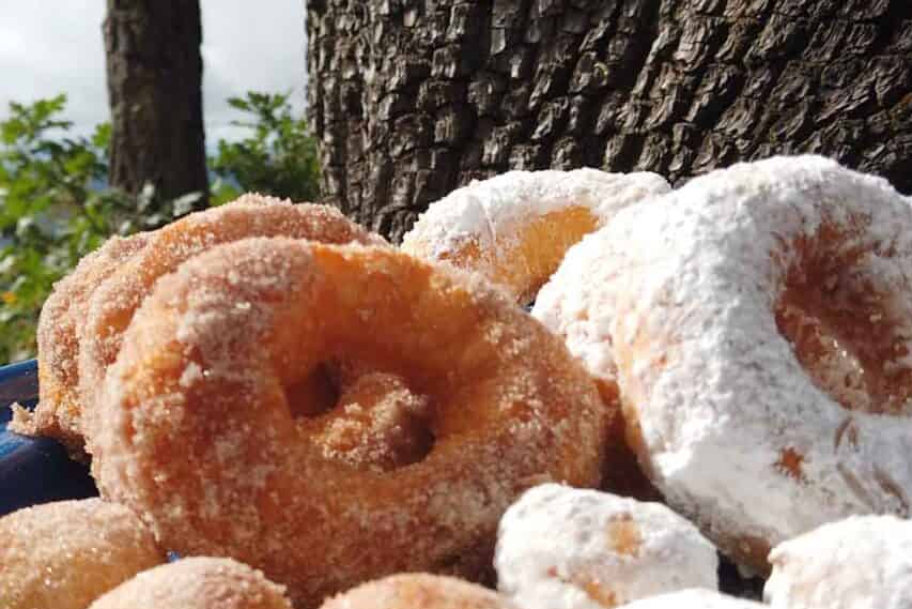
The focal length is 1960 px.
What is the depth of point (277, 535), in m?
0.294
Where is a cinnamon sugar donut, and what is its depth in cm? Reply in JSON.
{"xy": [330, 461], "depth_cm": 30.5}
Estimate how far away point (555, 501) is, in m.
0.290
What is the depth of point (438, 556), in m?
0.298
